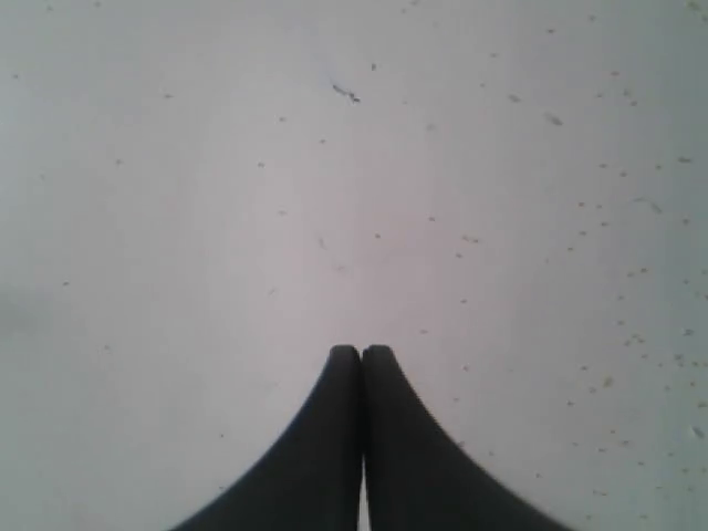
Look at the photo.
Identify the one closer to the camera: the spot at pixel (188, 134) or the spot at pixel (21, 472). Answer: spot at pixel (188, 134)
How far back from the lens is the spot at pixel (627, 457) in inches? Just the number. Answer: 9.6
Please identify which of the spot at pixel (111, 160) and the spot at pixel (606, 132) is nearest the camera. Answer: spot at pixel (606, 132)
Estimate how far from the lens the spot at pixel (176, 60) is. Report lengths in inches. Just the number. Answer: 10.1
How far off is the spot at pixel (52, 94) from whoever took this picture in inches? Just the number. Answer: 10.6
